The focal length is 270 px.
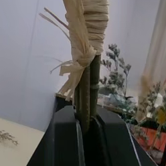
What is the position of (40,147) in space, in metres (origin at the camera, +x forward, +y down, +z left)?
(0.073, 0.018, 0.012)

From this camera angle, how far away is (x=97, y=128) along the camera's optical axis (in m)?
0.077

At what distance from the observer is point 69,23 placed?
81 millimetres

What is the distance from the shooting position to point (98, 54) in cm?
8.2

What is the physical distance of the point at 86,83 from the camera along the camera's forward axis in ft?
0.268

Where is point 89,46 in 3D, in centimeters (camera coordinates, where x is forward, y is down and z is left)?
(8.0, -1.1, -0.2)

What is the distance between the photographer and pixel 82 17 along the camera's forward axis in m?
0.080

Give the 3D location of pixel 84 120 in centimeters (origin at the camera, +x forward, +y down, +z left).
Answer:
(8.1, 1.2, 0.0)

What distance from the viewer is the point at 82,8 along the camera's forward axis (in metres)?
0.079

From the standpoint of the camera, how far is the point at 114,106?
3.841 ft

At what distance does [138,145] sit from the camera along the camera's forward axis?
0.072m

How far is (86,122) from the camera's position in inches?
3.21
